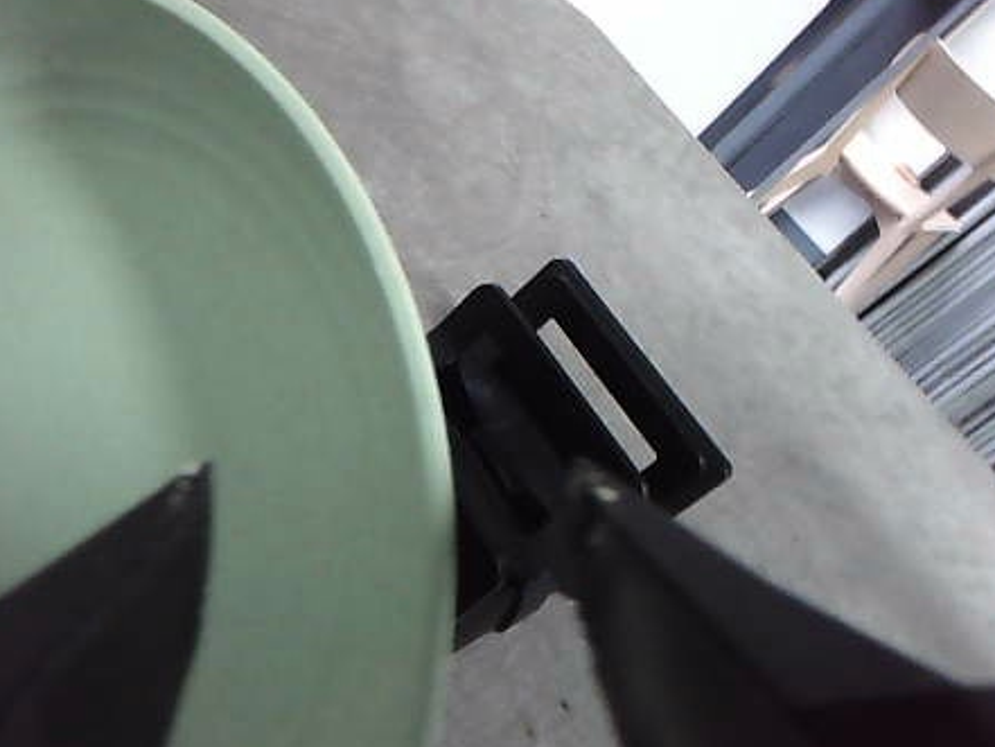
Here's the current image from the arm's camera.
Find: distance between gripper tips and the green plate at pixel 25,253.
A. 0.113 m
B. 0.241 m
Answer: A
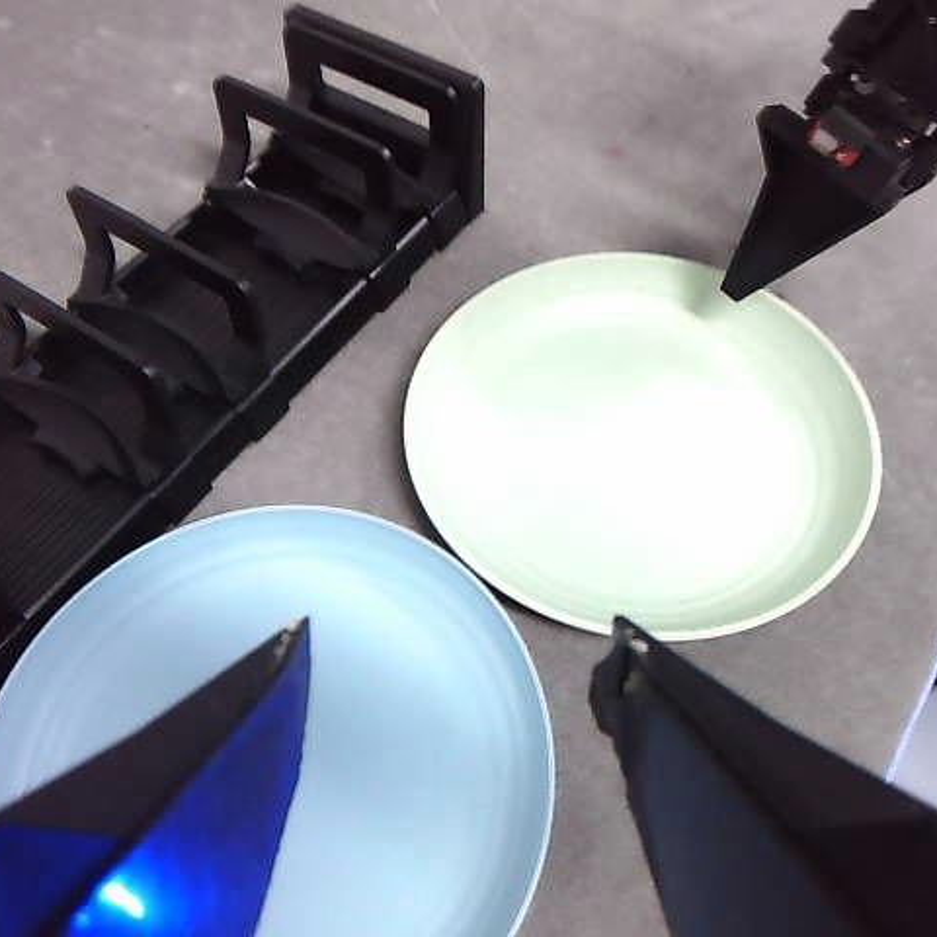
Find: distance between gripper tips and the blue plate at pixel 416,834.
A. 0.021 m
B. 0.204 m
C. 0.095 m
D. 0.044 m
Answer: B
